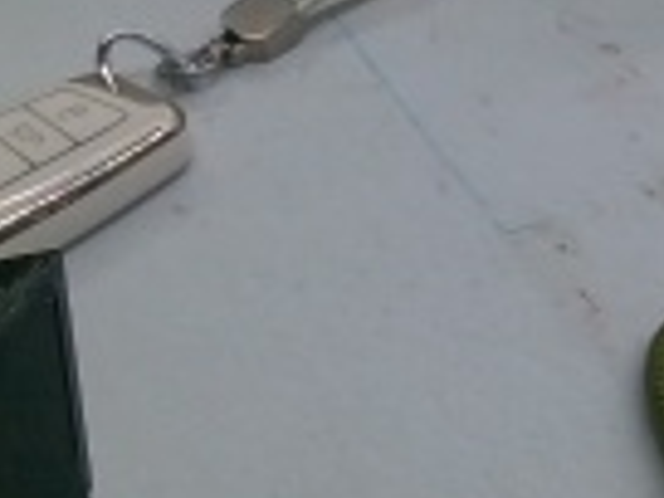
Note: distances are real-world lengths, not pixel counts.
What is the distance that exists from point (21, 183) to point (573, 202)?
11.8 centimetres

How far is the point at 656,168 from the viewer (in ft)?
0.803

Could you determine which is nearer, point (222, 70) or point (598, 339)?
point (598, 339)

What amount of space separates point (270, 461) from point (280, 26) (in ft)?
0.403

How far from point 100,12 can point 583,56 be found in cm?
13.0

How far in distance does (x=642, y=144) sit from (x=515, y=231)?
0.146 ft

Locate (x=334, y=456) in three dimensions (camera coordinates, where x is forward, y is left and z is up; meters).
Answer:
(0.196, -0.001, -0.038)

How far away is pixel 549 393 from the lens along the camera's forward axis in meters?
0.202

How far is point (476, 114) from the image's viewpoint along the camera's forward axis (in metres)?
0.260

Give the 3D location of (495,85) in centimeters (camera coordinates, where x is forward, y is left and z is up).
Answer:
(26.8, -4.2, 4.2)

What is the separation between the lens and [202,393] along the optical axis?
20.7 centimetres

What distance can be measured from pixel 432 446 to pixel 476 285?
0.133ft

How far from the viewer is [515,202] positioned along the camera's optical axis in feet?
0.782

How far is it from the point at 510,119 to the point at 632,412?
89 mm

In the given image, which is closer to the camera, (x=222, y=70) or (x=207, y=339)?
(x=207, y=339)

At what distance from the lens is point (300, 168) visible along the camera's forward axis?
25.0cm

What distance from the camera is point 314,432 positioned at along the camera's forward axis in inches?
7.87

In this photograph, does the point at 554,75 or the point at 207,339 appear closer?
the point at 207,339

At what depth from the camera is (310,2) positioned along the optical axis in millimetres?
279

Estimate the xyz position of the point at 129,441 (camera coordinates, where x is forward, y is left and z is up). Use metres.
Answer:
(0.201, 0.036, -0.035)

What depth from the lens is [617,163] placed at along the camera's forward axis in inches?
9.69
